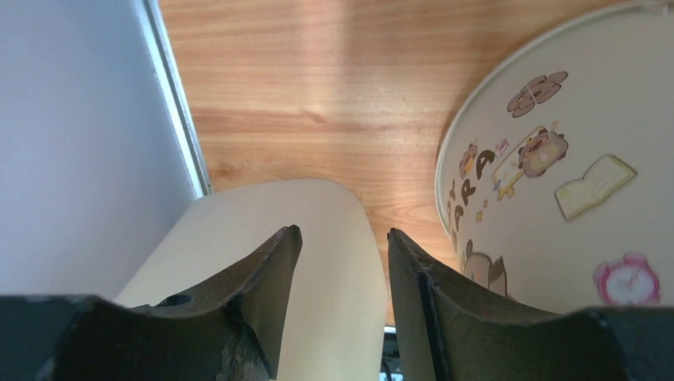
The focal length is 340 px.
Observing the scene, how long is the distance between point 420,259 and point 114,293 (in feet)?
0.953

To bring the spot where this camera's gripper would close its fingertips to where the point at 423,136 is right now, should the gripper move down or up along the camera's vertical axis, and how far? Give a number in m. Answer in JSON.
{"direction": "up", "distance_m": 0.064}

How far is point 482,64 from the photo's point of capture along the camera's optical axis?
245 millimetres

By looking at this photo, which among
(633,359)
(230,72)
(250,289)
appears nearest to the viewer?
(633,359)

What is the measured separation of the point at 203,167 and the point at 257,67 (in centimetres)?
11.8

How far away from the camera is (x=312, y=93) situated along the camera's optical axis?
27.4 cm

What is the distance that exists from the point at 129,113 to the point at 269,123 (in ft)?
0.376

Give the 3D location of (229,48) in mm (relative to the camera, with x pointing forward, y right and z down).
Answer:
(264, -88, -113)

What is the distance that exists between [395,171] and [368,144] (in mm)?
34

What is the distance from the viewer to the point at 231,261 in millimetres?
257

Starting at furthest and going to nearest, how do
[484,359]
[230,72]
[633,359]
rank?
[230,72]
[484,359]
[633,359]

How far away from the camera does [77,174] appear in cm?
24.6

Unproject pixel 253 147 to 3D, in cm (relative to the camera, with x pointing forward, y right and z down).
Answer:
(30.9, -8.0, -4.2)

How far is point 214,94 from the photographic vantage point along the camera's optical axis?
0.939 ft

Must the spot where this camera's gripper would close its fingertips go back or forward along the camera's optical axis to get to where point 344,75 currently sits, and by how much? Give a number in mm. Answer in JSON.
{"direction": "forward", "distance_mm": 113}

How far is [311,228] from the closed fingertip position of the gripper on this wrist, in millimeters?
131

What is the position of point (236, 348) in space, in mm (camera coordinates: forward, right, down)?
(67, -21, 30)

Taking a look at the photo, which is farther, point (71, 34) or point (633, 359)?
point (71, 34)

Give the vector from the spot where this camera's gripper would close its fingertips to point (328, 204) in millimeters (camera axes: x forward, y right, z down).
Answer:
(150, -11, -8)

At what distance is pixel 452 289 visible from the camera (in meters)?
0.083

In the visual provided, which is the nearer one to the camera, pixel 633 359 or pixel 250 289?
pixel 633 359

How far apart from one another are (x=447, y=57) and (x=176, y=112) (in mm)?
234

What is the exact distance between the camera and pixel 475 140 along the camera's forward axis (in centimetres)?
21.3

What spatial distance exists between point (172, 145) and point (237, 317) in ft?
0.988

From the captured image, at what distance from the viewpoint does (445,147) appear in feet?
0.879

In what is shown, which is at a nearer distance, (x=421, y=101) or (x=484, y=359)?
(x=484, y=359)

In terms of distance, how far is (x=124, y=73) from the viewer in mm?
272
